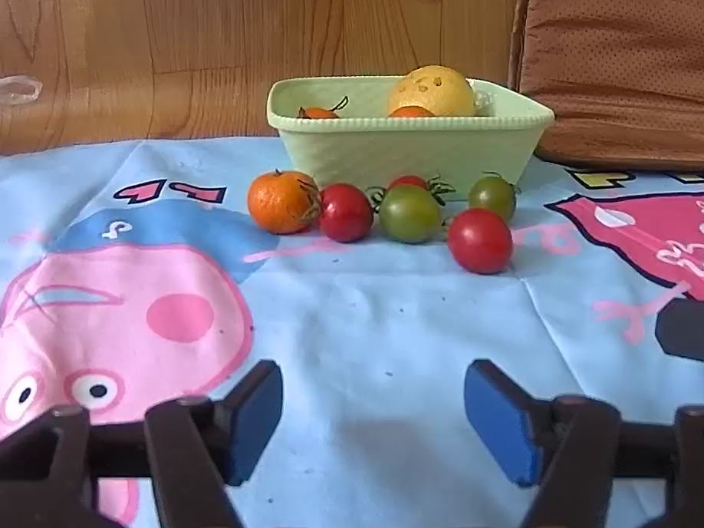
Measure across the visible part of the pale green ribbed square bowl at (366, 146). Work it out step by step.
Actual size ≈ 15.0 cm
Edge pixels: (278, 130), (536, 143)
Size in pixels = sqrt((536 - 278)^2 + (143 - 130)^2) = 258 px
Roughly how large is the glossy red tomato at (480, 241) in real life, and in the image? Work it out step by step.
Actual size ≈ 3.0 cm
Edge pixels: (480, 208), (480, 273)
Size in pixels = 273 - 208 = 65 px
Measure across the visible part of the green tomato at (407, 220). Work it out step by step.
Actual size ≈ 2.8 cm
Edge pixels: (401, 241), (419, 187)
Size in pixels = sqrt((419 - 401)^2 + (241 - 187)^2) = 57 px
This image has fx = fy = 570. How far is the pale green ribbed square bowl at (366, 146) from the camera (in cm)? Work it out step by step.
Depth = focal length * actual size / size in pixels = 570 * 15.0 / 258 = 33.1 cm
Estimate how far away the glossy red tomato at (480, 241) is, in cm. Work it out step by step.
Depth = focal length * actual size / size in pixels = 570 * 3.0 / 65 = 26.3 cm
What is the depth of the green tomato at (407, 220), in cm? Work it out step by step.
Depth = focal length * actual size / size in pixels = 570 * 2.8 / 57 = 28.0 cm
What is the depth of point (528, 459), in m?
0.102
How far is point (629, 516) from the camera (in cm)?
14.2
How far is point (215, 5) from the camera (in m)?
0.460
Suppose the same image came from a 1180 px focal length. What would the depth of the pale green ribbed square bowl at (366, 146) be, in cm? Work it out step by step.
Depth = focal length * actual size / size in pixels = 1180 * 15.0 / 258 = 68.6 cm
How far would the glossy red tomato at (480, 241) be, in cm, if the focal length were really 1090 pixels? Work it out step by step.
Depth = focal length * actual size / size in pixels = 1090 * 3.0 / 65 = 50.3 cm
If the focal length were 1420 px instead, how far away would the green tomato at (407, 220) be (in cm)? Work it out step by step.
Depth = focal length * actual size / size in pixels = 1420 * 2.8 / 57 = 69.8 cm
